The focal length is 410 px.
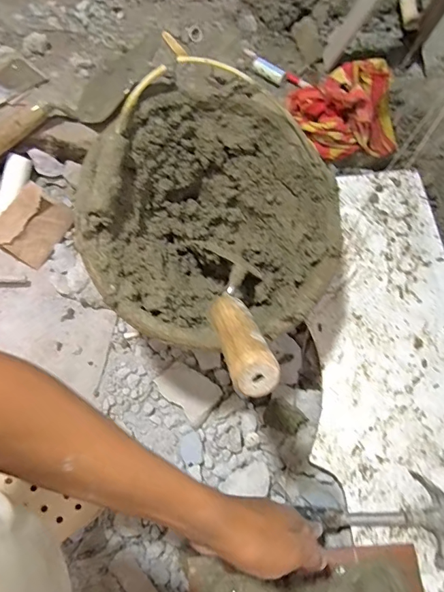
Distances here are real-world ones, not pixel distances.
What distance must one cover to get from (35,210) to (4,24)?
322 millimetres

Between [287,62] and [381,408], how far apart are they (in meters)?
0.580

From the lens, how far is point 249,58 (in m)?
0.685

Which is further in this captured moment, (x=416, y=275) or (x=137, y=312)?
(x=416, y=275)

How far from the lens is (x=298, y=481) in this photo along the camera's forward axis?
0.526 m

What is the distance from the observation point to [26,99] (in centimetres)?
58.7

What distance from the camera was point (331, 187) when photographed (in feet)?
1.410

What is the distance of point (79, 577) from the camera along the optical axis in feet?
1.609

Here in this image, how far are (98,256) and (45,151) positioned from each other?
0.996 feet

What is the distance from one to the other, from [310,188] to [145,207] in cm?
18.8

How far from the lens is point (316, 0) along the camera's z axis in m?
0.697

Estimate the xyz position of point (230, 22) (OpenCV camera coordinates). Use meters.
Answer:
(0.015, -0.468, 0.700)

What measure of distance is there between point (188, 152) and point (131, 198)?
0.089m

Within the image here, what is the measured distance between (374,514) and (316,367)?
0.183 m

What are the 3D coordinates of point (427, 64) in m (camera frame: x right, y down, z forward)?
(0.325, -0.364, 0.645)

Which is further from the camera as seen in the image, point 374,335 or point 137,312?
point 374,335

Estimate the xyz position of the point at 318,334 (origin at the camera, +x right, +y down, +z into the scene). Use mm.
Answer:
(130, 52, 554)

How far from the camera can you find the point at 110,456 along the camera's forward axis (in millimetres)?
298

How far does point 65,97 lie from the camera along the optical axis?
60.8 centimetres

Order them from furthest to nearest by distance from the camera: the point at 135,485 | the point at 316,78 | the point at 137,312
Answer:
1. the point at 316,78
2. the point at 137,312
3. the point at 135,485

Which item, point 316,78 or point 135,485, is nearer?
point 135,485

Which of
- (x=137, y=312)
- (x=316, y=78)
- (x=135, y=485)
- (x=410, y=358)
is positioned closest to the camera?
(x=135, y=485)

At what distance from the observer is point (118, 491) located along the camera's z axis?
0.302 m
